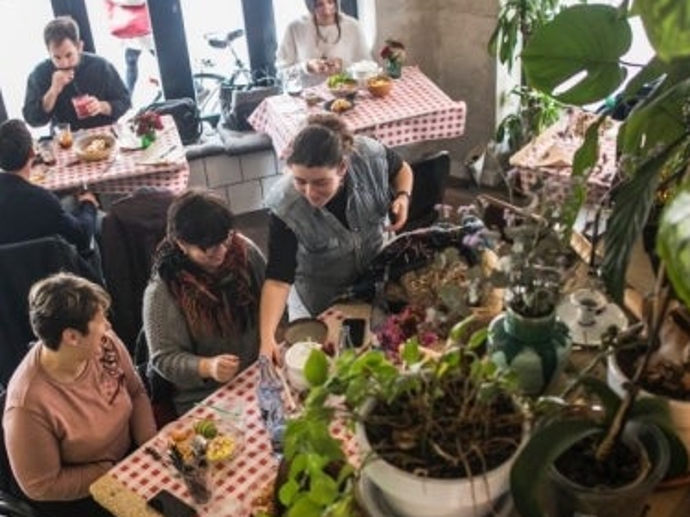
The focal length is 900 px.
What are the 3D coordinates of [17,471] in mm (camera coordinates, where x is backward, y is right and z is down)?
(-2600, -987, 642)

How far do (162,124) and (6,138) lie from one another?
118 cm

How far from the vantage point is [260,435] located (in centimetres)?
262

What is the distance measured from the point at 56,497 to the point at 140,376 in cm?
62

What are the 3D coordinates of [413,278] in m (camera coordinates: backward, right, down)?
(-2.78, 0.20, 0.06)

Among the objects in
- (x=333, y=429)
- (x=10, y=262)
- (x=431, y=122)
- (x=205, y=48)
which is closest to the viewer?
(x=333, y=429)

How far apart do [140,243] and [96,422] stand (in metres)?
0.88

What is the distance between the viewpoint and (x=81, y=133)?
4.76 m

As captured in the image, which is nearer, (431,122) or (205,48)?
(431,122)

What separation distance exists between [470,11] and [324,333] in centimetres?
319

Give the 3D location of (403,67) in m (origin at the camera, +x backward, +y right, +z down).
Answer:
(-5.39, 0.33, -1.10)

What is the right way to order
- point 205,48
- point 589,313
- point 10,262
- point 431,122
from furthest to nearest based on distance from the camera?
point 205,48
point 431,122
point 10,262
point 589,313

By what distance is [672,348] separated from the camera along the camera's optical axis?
4.20ft

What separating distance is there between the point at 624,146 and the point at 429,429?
60 centimetres

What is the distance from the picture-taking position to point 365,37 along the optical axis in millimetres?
5343

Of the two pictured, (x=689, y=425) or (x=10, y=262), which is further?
(x=10, y=262)

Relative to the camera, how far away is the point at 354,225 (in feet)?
11.0

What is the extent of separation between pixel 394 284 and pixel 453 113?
219cm

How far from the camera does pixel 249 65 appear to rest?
5.78m

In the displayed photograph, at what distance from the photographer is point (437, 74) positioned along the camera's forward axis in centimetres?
572

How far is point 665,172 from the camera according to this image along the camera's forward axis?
4.58ft

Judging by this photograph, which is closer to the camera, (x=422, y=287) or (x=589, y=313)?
(x=589, y=313)

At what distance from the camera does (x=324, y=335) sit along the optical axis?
272cm
